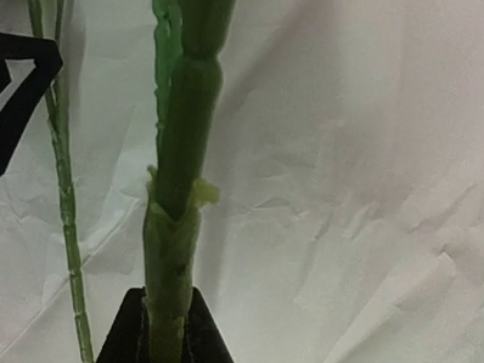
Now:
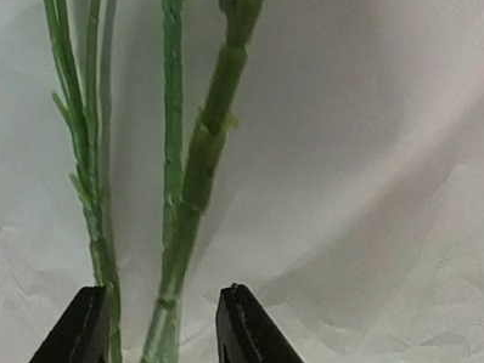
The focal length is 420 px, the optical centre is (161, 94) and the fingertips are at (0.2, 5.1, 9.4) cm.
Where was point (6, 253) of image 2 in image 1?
[7, 192]
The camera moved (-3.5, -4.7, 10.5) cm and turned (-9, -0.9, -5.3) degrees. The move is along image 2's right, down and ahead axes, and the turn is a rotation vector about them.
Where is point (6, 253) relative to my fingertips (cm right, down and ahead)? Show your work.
Match in image 1: (7, 192)
Lens distortion: noticeable, but triangulation still works here
Corrected for the turn = (7, 192) rotated by (9, 0.9, 5.3) degrees = (12, 110)
Shift in y = 110 - 253 = -143 px
Pixels from centre = 110 - 94 = 16 px
Depth = (focal length × move down - pixels from centre × move ahead) / shift = (420 × (-4.7) - 16 × 10.5) / (-143) = (-1974 - 168) / (-143) = -2142 / (-143) = 15.0 cm
Right of the camera ≈ -6.1 cm
Down from the camera ≈ 6.3 cm
From the fingertips = (right, down, depth) - fingertips = (-6.1, 6.3, 15.0) - (0.2, 5.1, 9.4) = (-6.3, 1.2, 5.6) cm
Between the fingers? no
